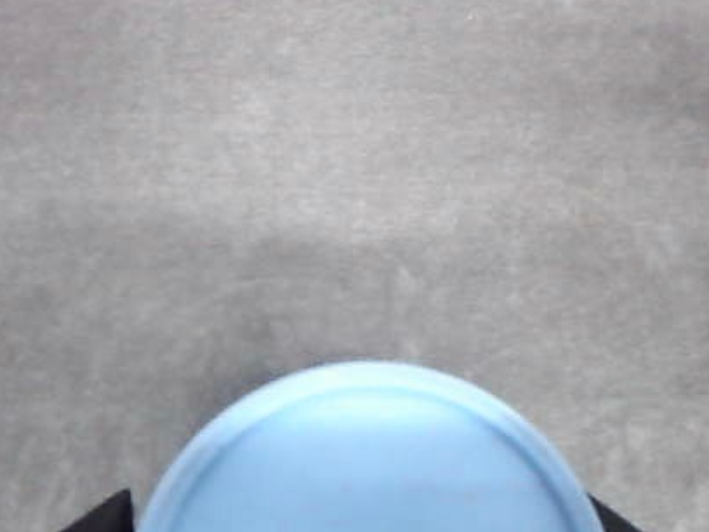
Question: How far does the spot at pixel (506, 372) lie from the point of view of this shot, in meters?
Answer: Roughly 0.21 m from the viewpoint.

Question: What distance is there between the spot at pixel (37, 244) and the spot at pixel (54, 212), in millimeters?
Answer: Roughly 10 mm in a straight line.

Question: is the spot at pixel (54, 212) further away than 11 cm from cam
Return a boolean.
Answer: True

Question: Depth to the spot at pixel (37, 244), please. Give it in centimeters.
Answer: 21 cm, roughly.

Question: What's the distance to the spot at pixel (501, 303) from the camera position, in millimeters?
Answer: The spot at pixel (501, 303) sits about 218 mm away.

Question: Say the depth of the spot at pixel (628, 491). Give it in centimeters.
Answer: The camera is 21 cm from the spot at pixel (628, 491).

